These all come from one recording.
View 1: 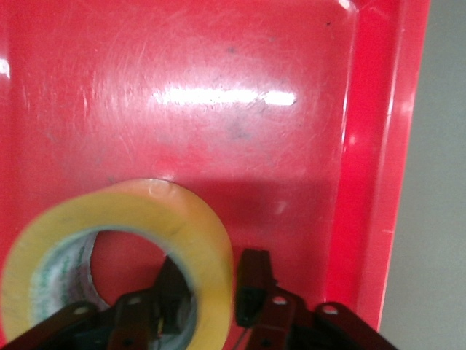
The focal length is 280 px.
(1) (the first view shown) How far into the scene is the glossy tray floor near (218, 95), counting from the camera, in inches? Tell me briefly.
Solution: 6.5 inches.
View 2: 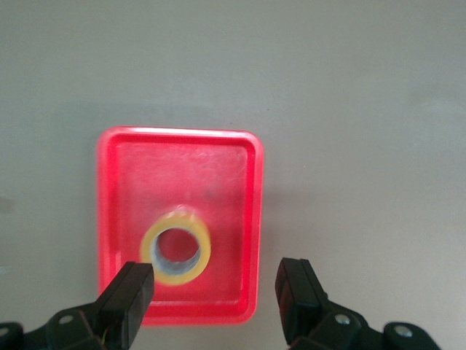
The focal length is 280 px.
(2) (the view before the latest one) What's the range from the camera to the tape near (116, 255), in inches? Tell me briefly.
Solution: It's about 6.8 inches away.
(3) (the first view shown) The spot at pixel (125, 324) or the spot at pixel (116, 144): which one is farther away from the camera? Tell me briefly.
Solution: The spot at pixel (116, 144), by depth.
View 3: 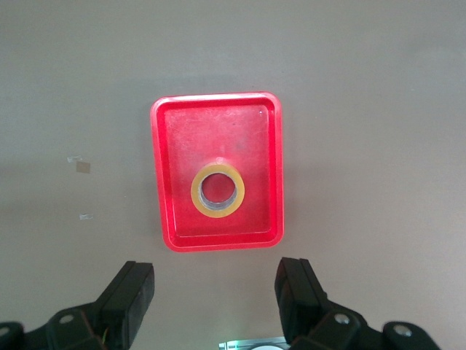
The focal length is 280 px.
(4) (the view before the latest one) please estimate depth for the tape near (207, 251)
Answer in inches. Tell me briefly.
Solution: Roughly 18.2 inches.
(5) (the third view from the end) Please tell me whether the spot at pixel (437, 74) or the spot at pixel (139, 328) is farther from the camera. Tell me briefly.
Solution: Probably the spot at pixel (437, 74).
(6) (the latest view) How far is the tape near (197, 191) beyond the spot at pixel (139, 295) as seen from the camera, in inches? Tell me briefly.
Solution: Looks like 15.7 inches.
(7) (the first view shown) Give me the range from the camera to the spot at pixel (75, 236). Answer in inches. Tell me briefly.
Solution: Somewhere near 5.2 inches.
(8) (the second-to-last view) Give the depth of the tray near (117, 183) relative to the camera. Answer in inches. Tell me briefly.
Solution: 18.6 inches or so.
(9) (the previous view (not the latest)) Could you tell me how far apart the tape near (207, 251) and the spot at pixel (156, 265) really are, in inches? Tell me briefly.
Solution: Around 3.4 inches, point to point.
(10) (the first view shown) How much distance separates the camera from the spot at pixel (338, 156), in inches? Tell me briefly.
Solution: Maybe 6.6 inches.
